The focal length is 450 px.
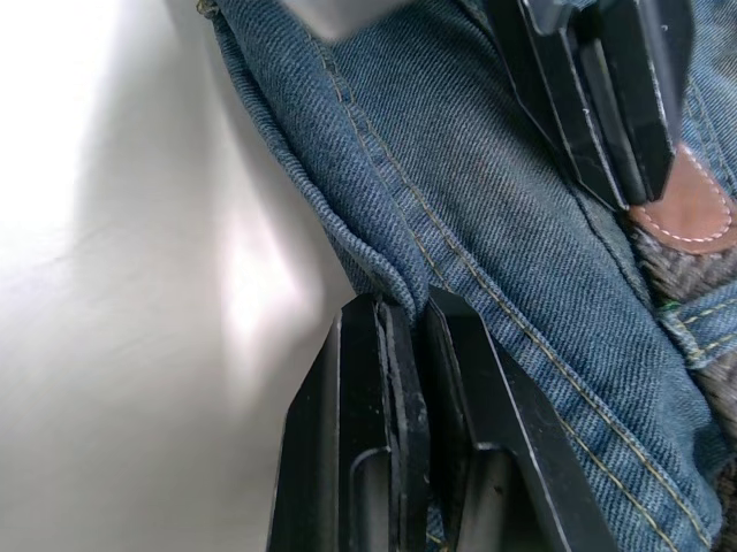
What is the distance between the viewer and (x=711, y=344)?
0.097m

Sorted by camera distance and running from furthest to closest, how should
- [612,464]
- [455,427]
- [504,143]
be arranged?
[504,143] > [612,464] > [455,427]

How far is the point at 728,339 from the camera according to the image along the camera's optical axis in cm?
10.0

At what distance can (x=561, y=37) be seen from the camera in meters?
0.092

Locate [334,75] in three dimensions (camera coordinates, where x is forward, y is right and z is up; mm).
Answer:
(111, -8, 48)

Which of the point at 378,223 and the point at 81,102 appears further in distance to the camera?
the point at 81,102

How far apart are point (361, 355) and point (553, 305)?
0.050 m

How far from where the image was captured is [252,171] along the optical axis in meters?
0.110

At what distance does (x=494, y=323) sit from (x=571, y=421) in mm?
24

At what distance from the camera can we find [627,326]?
9.6 cm

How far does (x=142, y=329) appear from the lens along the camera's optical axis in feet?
0.311

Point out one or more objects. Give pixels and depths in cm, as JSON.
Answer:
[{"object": "waistband", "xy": [380, 269], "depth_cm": 8.1}]

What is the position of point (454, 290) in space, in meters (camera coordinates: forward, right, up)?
(0.096, 0.019, -0.004)

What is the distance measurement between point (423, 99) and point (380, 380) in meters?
0.076

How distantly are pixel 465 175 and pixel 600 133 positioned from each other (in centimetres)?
3.2

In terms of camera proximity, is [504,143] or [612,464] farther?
[504,143]

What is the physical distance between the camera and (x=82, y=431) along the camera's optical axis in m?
0.087

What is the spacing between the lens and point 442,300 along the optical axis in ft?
0.259
